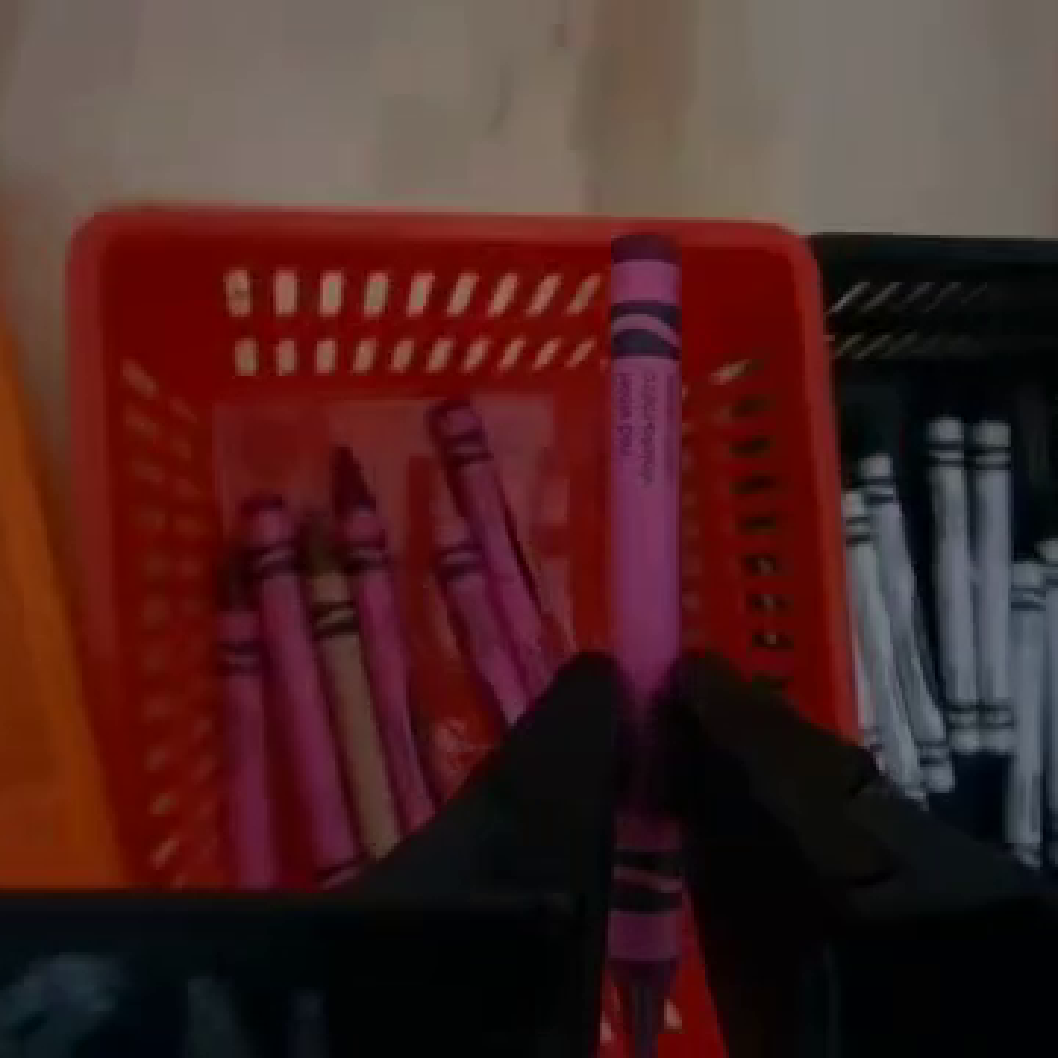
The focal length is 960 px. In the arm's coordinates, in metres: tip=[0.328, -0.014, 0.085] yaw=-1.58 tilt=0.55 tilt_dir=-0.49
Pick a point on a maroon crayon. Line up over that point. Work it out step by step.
Maroon crayon: pixel (642, 442)
Going straight down, the gripper lands at: (507, 687)
Offset right in the image ≈ -0.005 m (measured parallel to the ground, though from here the point appears right of the landing spot)
Offset up in the image ≈ 0.028 m
Image right, in the arm's axes = (cos(yaw), sin(yaw)) = (cos(-1.58), sin(-1.58)) = (-0.009, -1.000)
Image up, in the arm's axes = (-sin(yaw), cos(yaw)) = (1.000, -0.009)
Move = offset right × image right + offset up × image up = -0.005 × (-0.009, -1.000) + 0.028 × (1.000, -0.009) = (0.028, 0.005) m
Target = tip + move = (0.328, -0.014) + (0.028, 0.005) = (0.356, -0.009) m
Distance to move = √(0.028² + 0.005²) = 0.028 m
Already lined up (within 0.02 m)? 0.028 ≥ 0.02, so no
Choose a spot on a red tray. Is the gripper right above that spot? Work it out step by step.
Red tray: pixel (154, 324)
Going straight down, the gripper lands at: (507, 687)
Offset right in the image ≈ -0.064 m
Offset up in the image ≈ 0.055 m
Image right, in the arm's axes = (cos(yaw), sin(yaw)) = (cos(-1.58), sin(-1.58)) = (-0.009, -1.000)
Image up, in the arm's axes = (-sin(yaw), cos(yaw)) = (1.000, -0.009)
Move = offset right × image right + offset up × image up = -0.064 × (-0.009, -1.000) + 0.055 × (1.000, -0.009) = (0.056, 0.064) m
Target = tip + move = (0.328, -0.014) + (0.056, 0.064) = (0.384, 0.050) m
Distance to move = √(0.056² + 0.064²) = 0.085 m
Lined up (within 0.02 m)? 0.085 ≥ 0.02, so no
